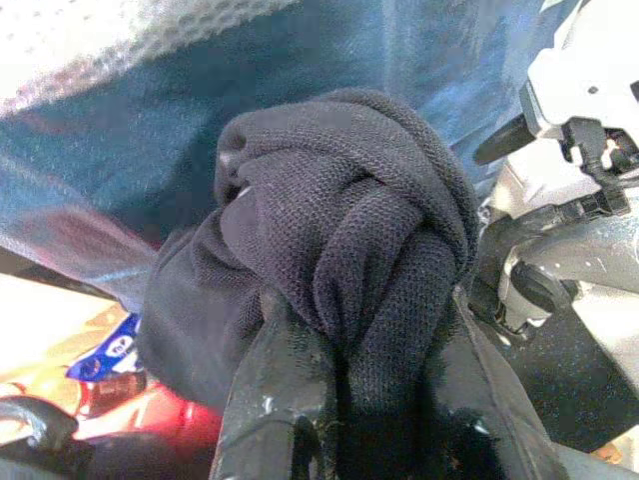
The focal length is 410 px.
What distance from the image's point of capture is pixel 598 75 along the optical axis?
8.19 inches

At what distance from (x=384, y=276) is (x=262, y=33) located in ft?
0.63

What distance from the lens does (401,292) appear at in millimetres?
64

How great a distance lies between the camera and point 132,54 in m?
0.18

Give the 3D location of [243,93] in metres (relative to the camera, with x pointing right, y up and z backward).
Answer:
(-0.049, 0.089, -0.248)

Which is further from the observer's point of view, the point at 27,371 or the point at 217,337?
the point at 27,371

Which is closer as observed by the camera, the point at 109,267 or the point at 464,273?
the point at 464,273

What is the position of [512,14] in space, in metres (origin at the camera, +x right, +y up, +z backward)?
(0.153, 0.182, -0.329)

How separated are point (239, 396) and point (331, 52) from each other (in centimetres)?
24.2

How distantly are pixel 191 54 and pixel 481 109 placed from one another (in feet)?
1.02

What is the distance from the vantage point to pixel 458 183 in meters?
0.07

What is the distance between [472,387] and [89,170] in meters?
0.25

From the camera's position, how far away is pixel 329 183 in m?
0.07

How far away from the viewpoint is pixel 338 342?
0.07m

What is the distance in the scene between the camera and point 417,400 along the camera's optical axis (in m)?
0.06

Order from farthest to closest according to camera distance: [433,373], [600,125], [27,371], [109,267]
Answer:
1. [27,371]
2. [109,267]
3. [600,125]
4. [433,373]

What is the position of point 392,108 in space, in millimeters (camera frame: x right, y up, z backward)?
(14, 26, -81)

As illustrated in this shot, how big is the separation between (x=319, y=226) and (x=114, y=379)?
2.576 feet

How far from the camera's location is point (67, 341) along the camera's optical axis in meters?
0.73

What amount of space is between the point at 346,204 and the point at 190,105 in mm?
198

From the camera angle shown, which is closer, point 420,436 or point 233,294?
point 420,436

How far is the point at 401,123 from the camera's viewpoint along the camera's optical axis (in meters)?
0.08

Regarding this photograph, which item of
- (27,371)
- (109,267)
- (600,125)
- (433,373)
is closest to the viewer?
(433,373)
